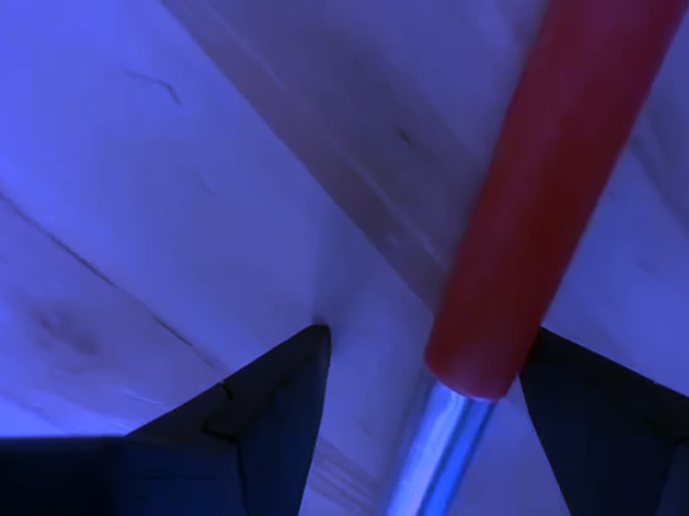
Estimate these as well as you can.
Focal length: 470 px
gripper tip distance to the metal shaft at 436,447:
2.4 cm.
